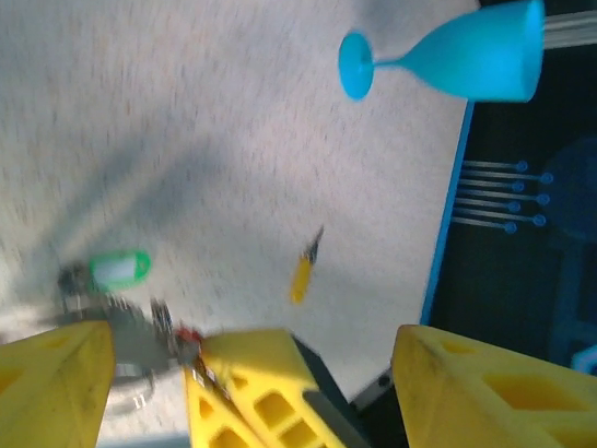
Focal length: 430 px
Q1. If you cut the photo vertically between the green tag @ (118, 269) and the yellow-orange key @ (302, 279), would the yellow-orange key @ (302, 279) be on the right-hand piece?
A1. yes

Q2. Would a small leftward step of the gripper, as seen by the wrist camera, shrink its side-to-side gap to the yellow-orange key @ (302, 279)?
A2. no

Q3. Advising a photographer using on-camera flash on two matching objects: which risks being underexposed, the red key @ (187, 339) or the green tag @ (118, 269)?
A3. the green tag

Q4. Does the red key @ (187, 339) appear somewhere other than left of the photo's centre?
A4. no

